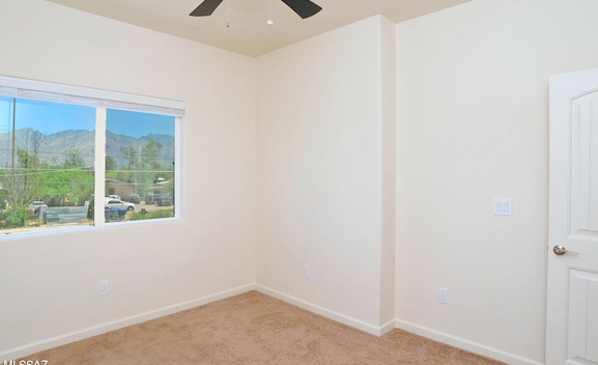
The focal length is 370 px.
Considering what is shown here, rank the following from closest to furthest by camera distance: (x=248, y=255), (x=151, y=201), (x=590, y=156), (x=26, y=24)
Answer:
(x=590, y=156) → (x=26, y=24) → (x=151, y=201) → (x=248, y=255)

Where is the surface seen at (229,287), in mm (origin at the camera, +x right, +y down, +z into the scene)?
(-765, 1158, 4080)

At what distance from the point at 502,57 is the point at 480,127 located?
51 centimetres

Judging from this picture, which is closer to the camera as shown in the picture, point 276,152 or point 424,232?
point 424,232

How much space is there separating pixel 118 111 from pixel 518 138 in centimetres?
331

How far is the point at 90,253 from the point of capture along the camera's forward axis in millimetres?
3081

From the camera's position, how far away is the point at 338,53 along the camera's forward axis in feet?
11.2

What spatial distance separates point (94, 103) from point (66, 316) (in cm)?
176

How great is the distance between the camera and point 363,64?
127 inches

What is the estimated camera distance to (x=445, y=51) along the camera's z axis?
298 centimetres

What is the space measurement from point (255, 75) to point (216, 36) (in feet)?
2.65

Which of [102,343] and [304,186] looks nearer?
[102,343]

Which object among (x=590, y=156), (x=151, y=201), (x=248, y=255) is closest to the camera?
(x=590, y=156)

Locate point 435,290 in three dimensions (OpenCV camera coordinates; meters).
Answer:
(1.13, 0.89, 3.06)

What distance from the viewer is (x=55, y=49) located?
9.50 ft

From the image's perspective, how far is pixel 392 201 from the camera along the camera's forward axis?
10.7 ft

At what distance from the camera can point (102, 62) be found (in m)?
3.13

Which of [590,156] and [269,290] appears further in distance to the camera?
[269,290]

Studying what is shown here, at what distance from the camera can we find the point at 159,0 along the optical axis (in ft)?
9.21

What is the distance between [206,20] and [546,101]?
2.70 metres

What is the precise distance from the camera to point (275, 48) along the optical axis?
3.95m

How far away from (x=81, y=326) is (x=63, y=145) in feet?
4.89

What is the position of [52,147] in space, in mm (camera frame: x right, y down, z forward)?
(-2019, -285, 3022)
